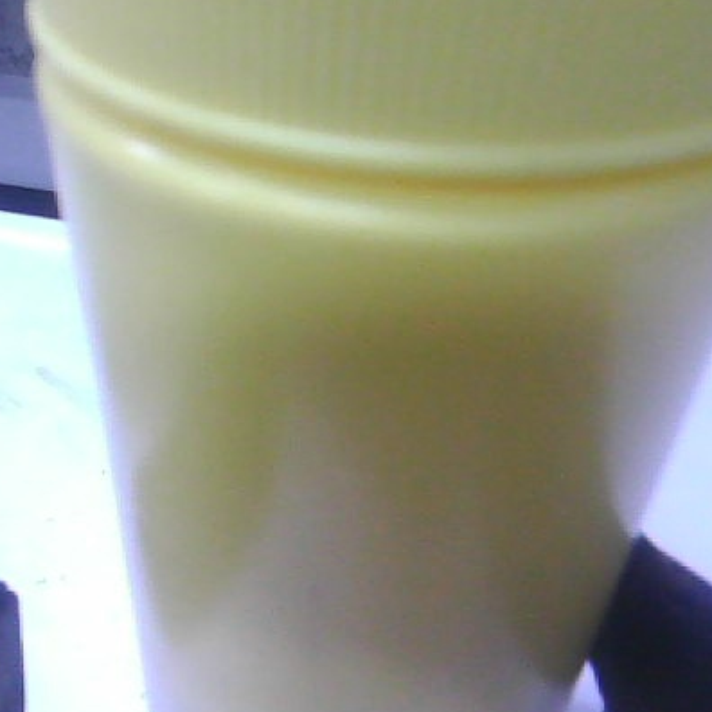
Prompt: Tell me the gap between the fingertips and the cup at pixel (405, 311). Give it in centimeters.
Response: approximately 5.9 centimeters

